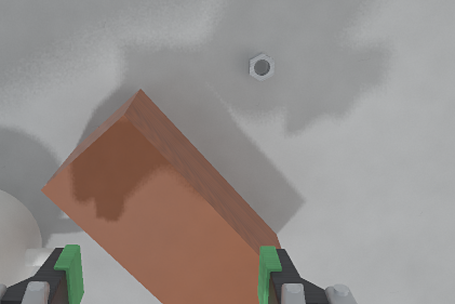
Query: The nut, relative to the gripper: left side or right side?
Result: right
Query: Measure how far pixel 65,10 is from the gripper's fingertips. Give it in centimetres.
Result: 14.7
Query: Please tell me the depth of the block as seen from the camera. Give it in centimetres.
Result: 20.7
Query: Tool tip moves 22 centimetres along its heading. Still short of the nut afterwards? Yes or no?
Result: No.
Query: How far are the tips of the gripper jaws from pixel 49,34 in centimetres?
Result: 14.4
